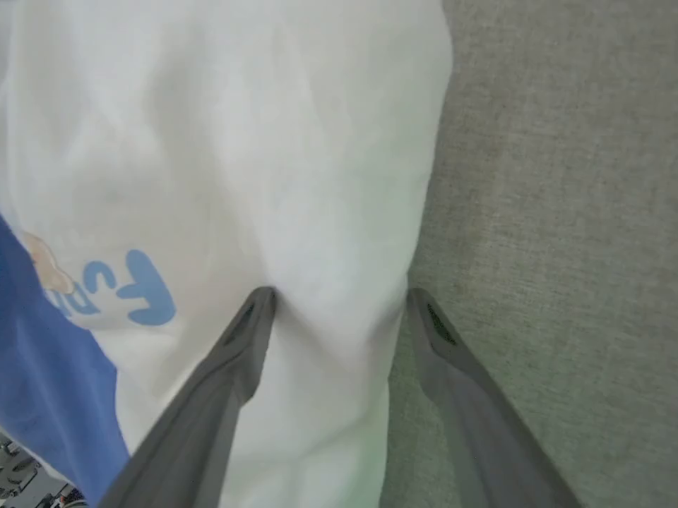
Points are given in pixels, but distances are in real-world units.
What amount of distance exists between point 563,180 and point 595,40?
1.83 inches

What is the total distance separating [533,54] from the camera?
11.3 cm

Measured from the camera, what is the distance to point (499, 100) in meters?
0.12

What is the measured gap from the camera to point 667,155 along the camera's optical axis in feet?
0.34

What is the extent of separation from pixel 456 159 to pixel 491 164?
0.01 metres

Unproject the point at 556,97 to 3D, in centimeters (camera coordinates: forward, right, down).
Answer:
(11.3, 7.3, -5.3)

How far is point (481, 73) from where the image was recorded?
0.12 m

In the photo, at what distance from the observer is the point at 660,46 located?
0.10m

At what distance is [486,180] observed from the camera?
0.392 ft

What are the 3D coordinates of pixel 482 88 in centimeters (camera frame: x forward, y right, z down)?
(11.9, 5.0, -5.7)

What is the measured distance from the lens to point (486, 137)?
0.393 feet

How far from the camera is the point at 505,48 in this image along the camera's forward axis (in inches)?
4.55

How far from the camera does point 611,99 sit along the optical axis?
10.9 cm

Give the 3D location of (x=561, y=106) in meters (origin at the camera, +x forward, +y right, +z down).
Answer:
(0.113, 0.075, -0.050)
